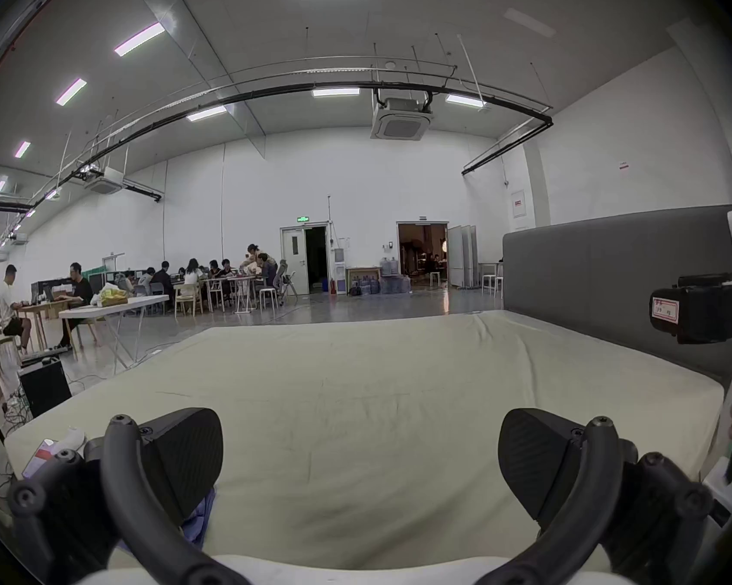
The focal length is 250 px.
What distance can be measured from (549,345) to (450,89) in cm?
439.5

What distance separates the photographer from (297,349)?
1.01m

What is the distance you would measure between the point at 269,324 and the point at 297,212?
4295mm

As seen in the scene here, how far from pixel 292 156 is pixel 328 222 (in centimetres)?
249.4

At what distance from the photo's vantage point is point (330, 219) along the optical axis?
707.6 centimetres

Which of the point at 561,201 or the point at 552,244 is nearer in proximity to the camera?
the point at 552,244

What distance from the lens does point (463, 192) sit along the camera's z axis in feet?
24.22

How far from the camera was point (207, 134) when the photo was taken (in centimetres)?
547.3

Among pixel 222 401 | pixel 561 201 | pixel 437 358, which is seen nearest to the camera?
pixel 222 401

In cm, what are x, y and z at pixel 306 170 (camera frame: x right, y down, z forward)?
(-179.9, -374.9, 679.5)

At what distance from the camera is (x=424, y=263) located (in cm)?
831.4

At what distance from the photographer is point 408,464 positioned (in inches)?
14.23

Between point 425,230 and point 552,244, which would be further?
point 425,230

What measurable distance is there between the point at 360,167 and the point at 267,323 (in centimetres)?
554.6

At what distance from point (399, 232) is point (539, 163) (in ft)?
18.22

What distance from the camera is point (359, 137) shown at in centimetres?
681.6

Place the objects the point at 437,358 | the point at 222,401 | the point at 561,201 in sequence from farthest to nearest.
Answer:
the point at 561,201
the point at 437,358
the point at 222,401

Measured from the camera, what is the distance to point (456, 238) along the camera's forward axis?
22.431ft

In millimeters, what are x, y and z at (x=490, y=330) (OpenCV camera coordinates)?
(618, 187, 1116)

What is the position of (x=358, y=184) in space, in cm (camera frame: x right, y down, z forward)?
(-21.5, -327.4, 703.0)

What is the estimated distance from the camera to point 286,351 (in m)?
0.99

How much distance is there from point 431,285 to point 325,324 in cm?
709.1

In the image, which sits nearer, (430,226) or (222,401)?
(222,401)
